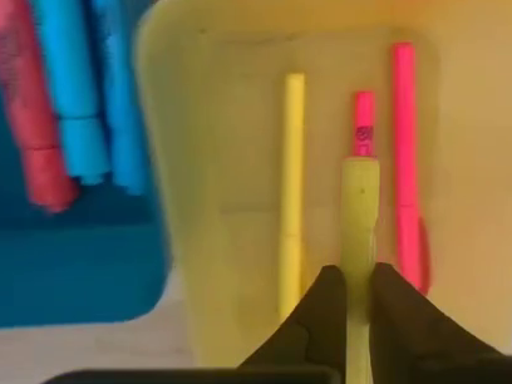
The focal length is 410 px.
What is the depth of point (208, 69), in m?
0.18
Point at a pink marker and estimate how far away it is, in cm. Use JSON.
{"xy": [410, 235], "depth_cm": 21.0}
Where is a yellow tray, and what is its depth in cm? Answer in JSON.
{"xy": [227, 37], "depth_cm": 17.4}
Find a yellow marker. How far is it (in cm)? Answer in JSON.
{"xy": [291, 225], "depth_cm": 20.3}
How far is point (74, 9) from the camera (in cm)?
15.2
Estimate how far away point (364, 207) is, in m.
0.10
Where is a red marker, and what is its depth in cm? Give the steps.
Pixel: (34, 129)
Opposite edges: (6, 101), (47, 89)
Apparent span = sqrt((47 - 6)^2 + (101 - 89)^2) = 43 px
Physical span ≈ 1.6 cm
Distance from the camera = focal length * physical span / apparent span = 410 * 1.6 / 43 = 15.3 cm
